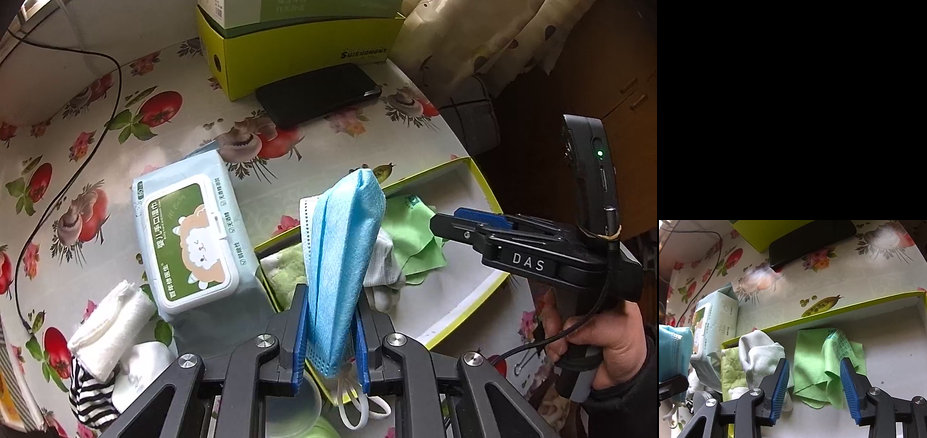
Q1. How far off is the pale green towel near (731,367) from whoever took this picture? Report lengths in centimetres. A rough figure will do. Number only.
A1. 20

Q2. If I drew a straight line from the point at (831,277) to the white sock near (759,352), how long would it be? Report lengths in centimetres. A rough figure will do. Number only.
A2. 14

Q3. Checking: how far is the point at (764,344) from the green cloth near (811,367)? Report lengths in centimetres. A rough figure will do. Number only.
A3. 6

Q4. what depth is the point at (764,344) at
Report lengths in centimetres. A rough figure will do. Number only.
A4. 18

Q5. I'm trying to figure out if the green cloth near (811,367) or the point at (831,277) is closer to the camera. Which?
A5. green cloth near (811,367)

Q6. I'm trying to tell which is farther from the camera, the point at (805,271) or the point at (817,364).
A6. point at (805,271)

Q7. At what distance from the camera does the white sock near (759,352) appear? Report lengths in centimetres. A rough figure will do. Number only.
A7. 16

